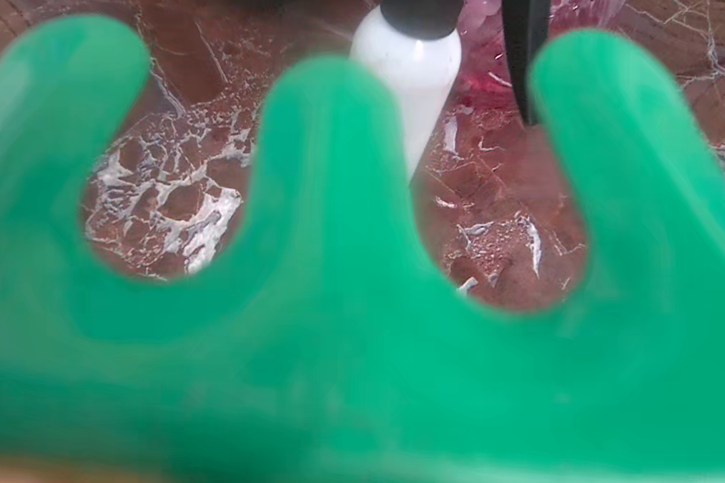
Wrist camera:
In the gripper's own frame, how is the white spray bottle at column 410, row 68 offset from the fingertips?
4.6 centimetres right, 4.1 centimetres up and 13.3 centimetres forward.
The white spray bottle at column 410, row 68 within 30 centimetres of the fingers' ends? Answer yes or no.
Yes.
